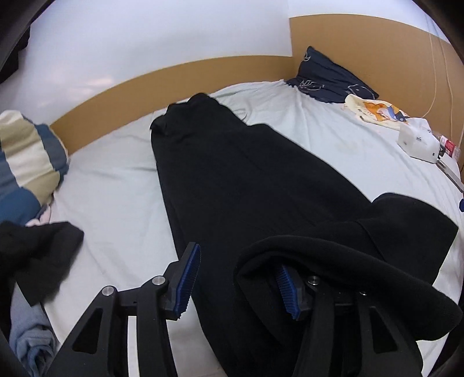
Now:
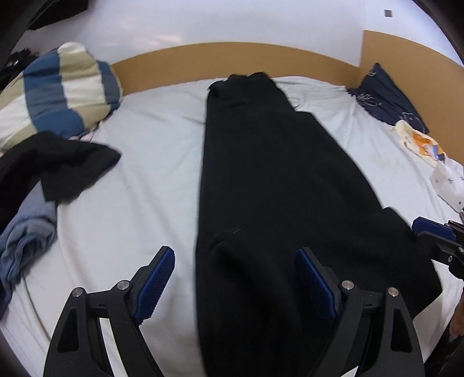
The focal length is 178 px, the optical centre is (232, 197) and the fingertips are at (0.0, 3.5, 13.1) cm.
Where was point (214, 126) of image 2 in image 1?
[168, 170]
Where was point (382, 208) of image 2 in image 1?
[370, 201]
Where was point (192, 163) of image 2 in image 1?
[159, 224]
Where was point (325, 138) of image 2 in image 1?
[289, 150]
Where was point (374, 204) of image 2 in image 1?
[360, 199]
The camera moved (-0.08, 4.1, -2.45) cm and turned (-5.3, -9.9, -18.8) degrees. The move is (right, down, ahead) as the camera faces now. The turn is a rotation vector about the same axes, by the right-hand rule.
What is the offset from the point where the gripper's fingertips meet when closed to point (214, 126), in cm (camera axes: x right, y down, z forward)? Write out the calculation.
Match in image 1: (168, 170)
Lens distortion: too large to triangulate
Depth by eye ≈ 31.4 cm
Right of the camera ≈ -3.4 cm
Down from the camera ≈ -13.3 cm
Offset = (right, down, depth) − fingertips = (-3.4, -13.3, 31.4) − (0.0, 3.5, 13.1) = (-3.4, -16.8, 18.3) cm
Between the fingers? no
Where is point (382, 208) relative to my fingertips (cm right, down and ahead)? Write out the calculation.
Match in image 1: (370, 201)
Lens distortion: too large to triangulate
Depth by eye ≈ 18.4 cm
Right of the camera ≈ 21.0 cm
Down from the camera ≈ 1.6 cm
Offset = (right, down, depth) − fingertips = (21.0, 1.6, 18.4) − (0.0, 3.5, 13.1) = (21.0, -1.9, 5.3) cm
Between the fingers? no
